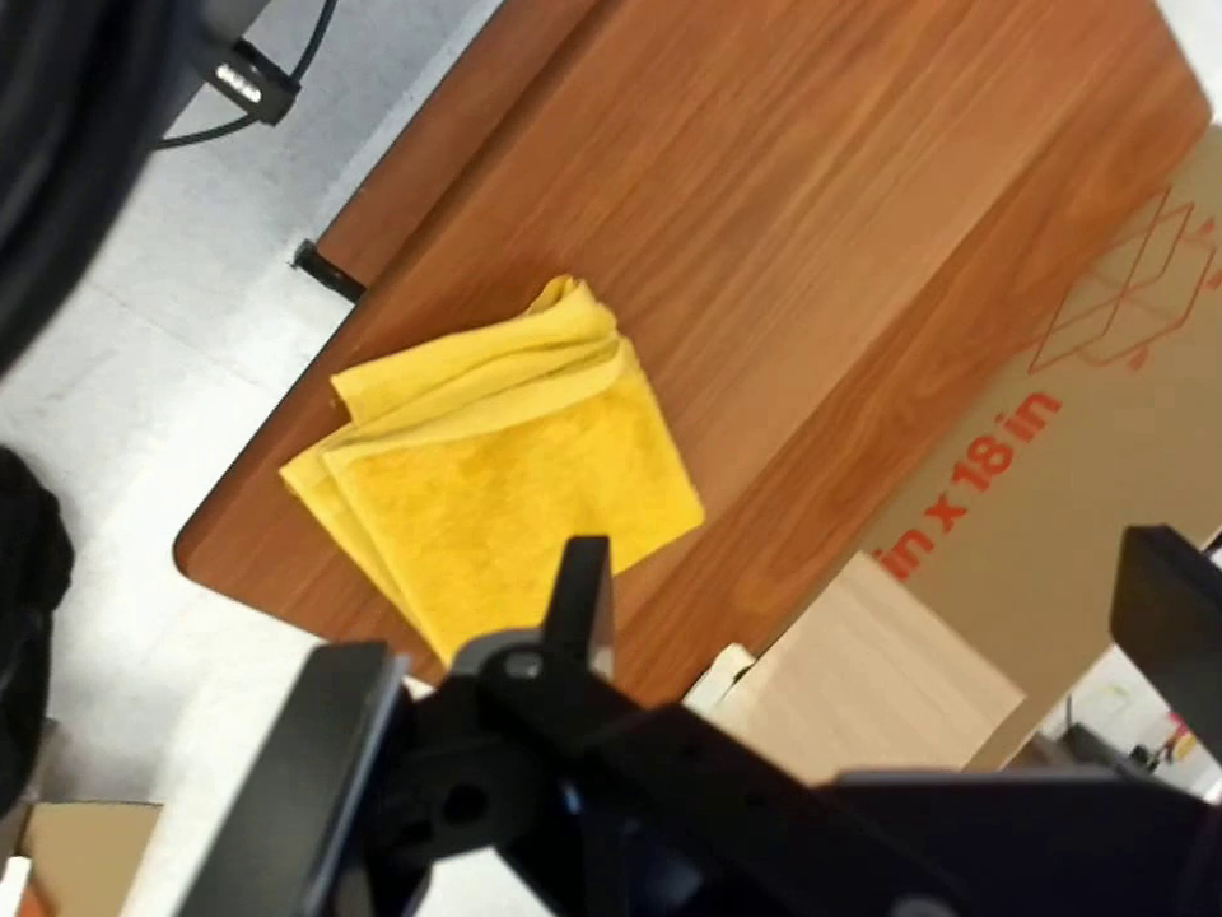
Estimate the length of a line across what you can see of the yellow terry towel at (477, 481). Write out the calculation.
True size ≈ 17.5 cm
Opposite edges: (338, 543), (654, 403)
Size in the image = √((654 − 338)² + (543 − 403)²) = 346 px
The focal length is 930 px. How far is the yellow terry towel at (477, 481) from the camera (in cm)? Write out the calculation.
Depth = focal length × true size / size in the image = 930 × 17.5 / 346 = 47.0 cm
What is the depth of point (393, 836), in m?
0.110
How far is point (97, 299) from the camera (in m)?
1.037
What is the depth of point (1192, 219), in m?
0.587
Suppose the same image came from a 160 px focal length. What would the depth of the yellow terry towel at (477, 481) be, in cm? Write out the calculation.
Depth = focal length × true size / size in the image = 160 × 17.5 / 346 = 8.1 cm
